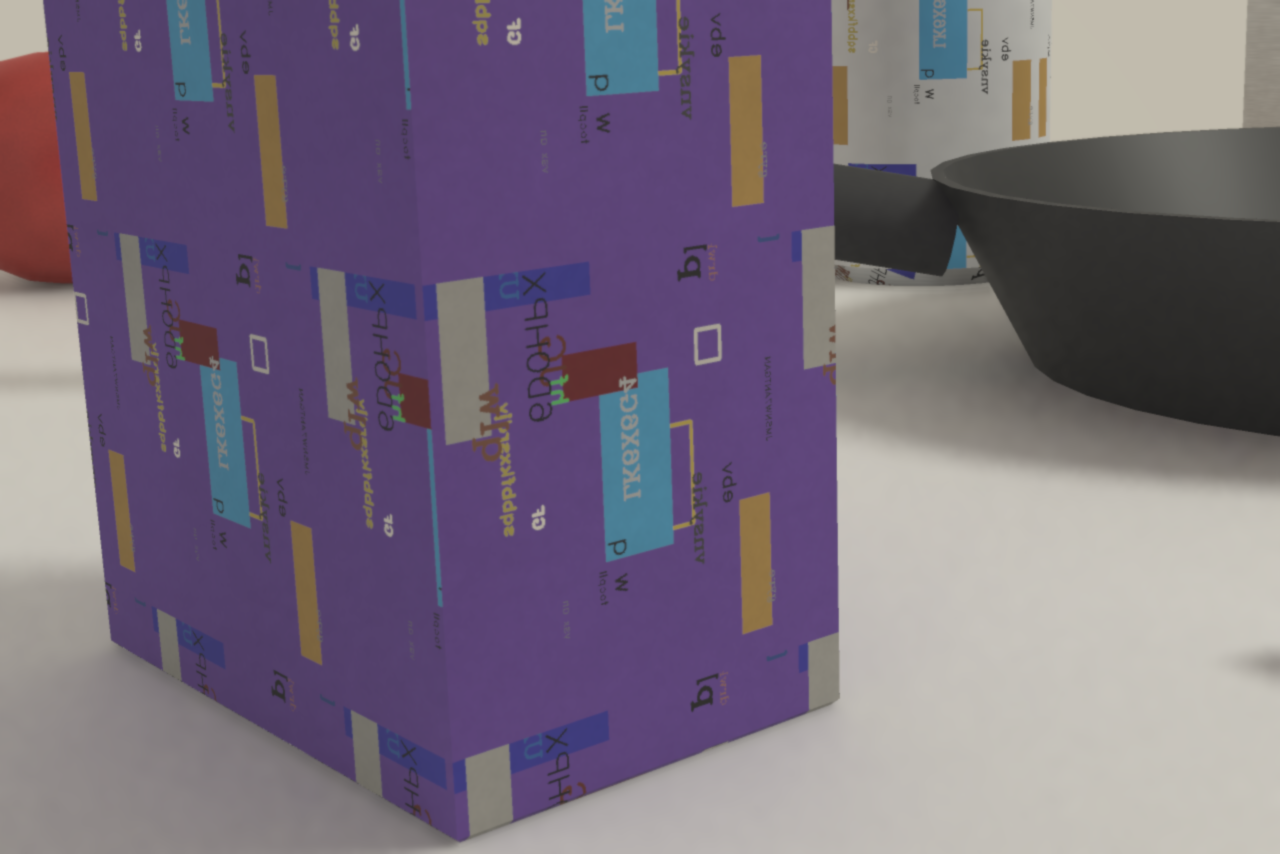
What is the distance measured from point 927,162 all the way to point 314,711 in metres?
0.365

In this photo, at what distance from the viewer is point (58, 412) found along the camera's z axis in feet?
1.384

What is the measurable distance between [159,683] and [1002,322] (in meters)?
0.299

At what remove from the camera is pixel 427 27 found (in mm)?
178

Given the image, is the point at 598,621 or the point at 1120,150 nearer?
the point at 598,621

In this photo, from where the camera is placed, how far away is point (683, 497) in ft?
0.686

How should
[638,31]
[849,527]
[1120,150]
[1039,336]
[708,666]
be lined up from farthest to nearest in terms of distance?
[1120,150] > [1039,336] > [849,527] > [708,666] > [638,31]

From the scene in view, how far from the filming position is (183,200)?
0.221m

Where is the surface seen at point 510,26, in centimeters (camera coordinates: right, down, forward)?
(-1.3, -4.0, 18.4)

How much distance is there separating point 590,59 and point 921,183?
9.42 inches

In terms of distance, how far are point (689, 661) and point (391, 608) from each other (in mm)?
37

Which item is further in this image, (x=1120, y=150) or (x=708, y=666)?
(x=1120, y=150)

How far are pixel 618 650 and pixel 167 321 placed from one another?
0.238 ft

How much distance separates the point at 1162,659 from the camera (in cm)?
24.3

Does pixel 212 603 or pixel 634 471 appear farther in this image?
pixel 212 603

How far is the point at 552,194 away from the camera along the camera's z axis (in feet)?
0.626

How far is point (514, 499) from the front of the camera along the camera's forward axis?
0.194 metres

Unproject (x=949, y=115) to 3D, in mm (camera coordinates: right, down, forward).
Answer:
(91, -91, 538)

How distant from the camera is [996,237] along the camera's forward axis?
0.394 meters

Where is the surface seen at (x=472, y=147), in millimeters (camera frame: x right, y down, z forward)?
(-17, -28, 184)

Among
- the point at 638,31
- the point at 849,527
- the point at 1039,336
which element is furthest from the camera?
the point at 1039,336

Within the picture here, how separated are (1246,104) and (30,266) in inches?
55.79

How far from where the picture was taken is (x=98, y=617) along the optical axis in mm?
276
